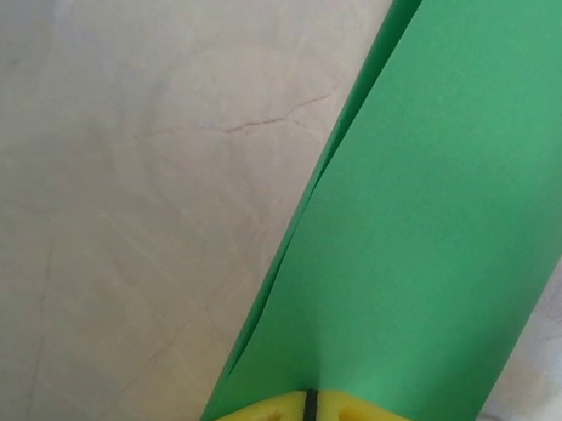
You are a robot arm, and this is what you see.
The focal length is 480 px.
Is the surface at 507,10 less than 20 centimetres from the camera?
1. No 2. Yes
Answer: 2. Yes
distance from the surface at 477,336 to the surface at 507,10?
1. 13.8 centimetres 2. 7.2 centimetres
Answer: 2. 7.2 centimetres
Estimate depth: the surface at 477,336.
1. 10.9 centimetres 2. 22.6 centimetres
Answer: 1. 10.9 centimetres
